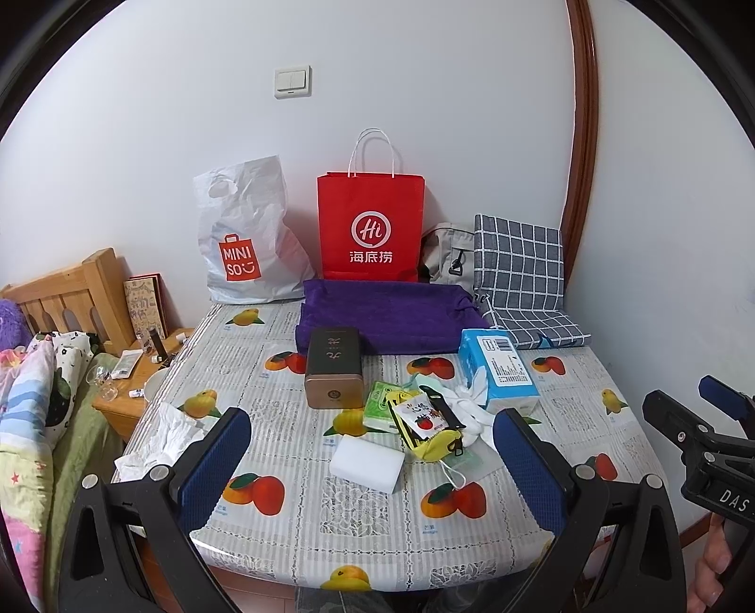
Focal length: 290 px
Prompt: Would taping a card over the right half of the image leave the blue tissue pack at <500, 370> mostly uncovered?
(A) no
(B) yes
Response: (A)

Prompt: Interpolating halfway from the white sponge toward the blue tissue pack at <500, 370>, is the new point to the left or right of where you started?
(A) left
(B) right
Response: (B)

